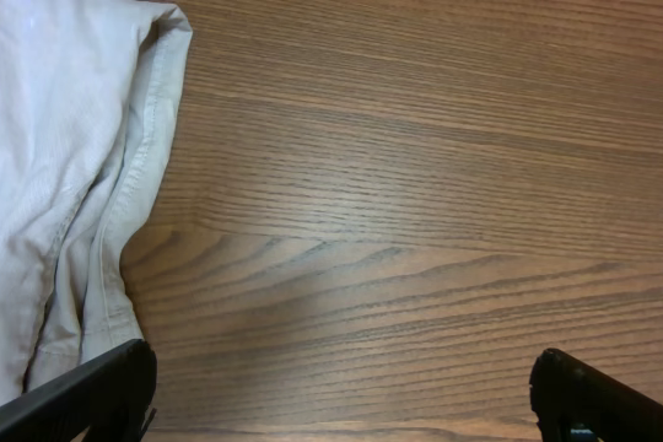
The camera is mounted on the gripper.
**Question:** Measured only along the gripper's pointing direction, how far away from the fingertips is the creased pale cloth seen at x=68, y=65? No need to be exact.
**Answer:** 5 inches

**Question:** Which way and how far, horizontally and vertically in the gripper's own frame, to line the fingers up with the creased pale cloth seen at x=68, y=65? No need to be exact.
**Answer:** left: 5 inches, up: 2 inches

